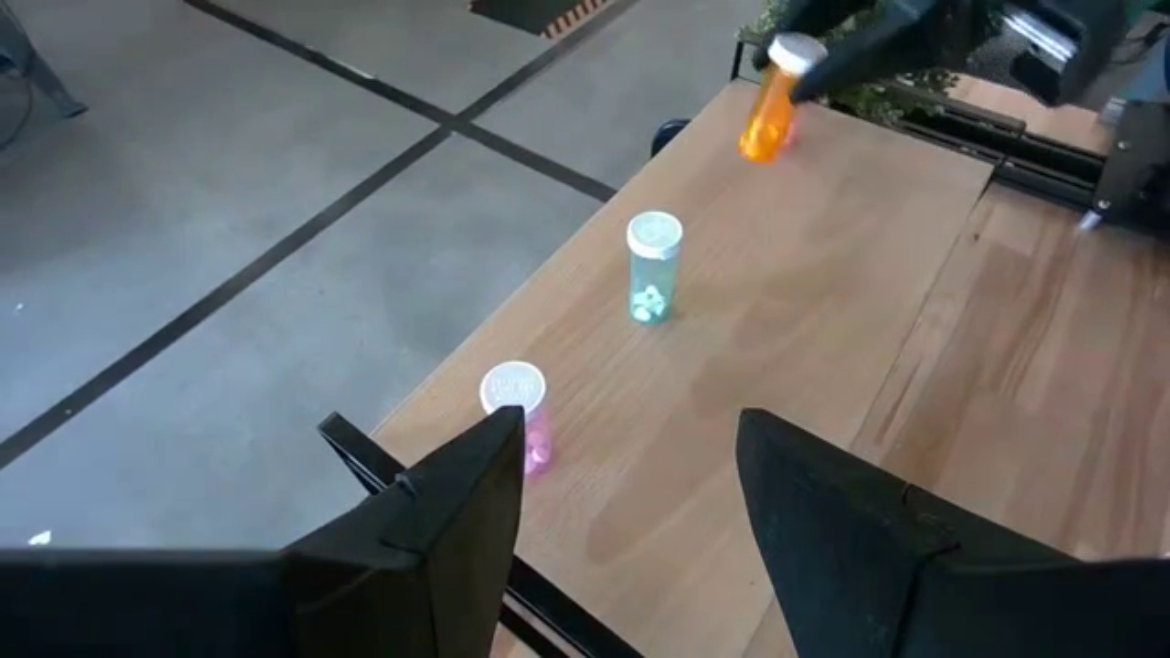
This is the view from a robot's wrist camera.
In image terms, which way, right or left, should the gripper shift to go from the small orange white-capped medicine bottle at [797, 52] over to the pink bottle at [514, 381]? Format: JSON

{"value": "left"}

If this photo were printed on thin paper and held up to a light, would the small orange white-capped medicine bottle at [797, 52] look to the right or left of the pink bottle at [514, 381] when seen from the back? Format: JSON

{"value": "left"}

